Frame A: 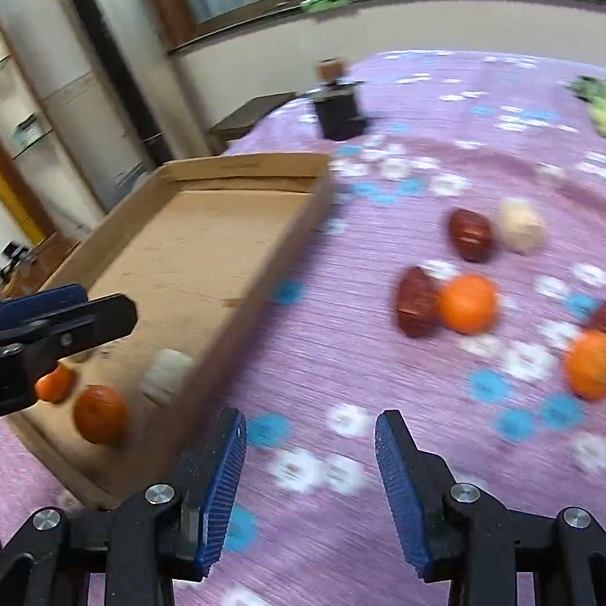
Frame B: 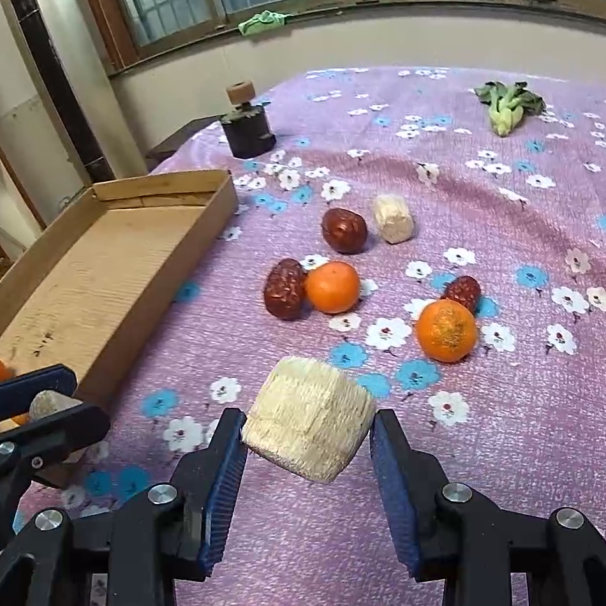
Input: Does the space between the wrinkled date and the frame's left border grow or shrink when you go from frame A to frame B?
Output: Shrink.
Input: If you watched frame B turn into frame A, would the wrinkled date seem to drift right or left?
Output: Right.
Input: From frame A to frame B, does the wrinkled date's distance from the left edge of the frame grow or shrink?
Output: Shrink.
